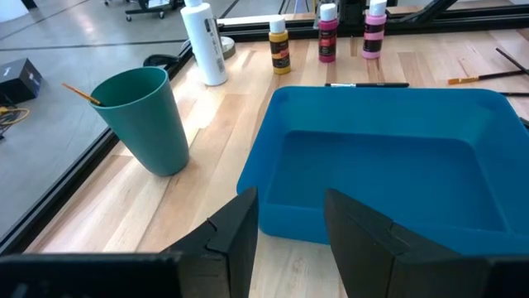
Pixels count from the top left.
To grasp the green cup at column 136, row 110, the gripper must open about 71 millimetres.
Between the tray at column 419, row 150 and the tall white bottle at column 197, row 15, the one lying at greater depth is the tall white bottle.
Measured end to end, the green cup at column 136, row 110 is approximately 130 millimetres.
